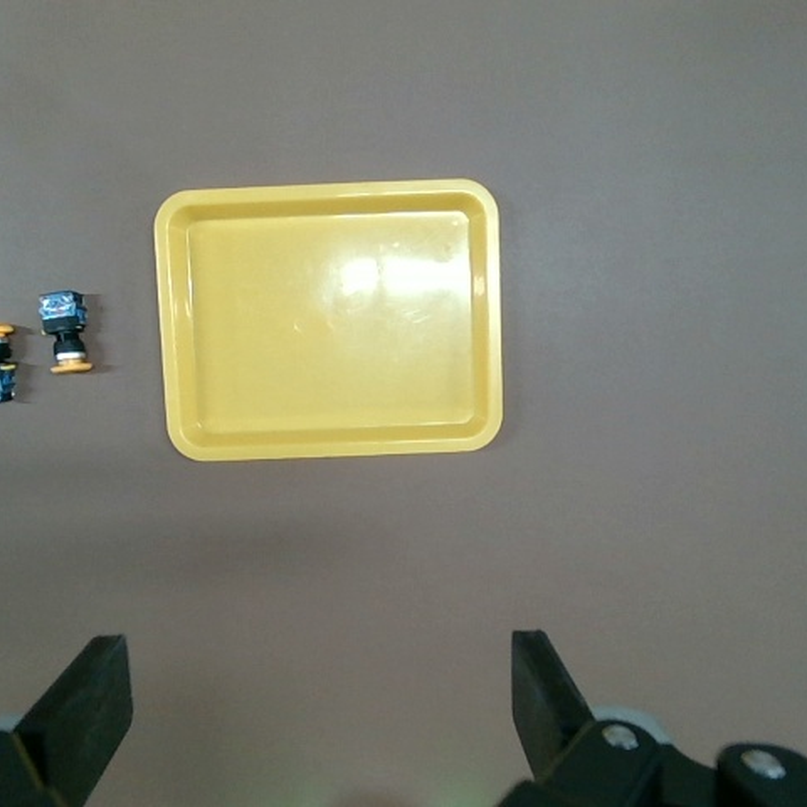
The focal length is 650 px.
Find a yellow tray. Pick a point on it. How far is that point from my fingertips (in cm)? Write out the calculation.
Where the fingertips would meet: pixel (320, 643), depth ≈ 16.4 cm
Yellow tray: pixel (328, 321), depth ≈ 66.1 cm
Forward = object depth - fingertip depth = 66.1 - 16.4 = 49.7 cm
Right of the fingertips ≈ -2.5 cm
Down from the fingertips ≈ -14.5 cm
Total distance = sqrt(forward^2 + right^2 + down^2) = sqrt(49.7^2 + (-2.5)^2 + (-14.5)^2) = 51.8 cm
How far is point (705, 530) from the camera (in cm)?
67.4
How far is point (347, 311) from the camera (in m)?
0.660
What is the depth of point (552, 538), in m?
0.678
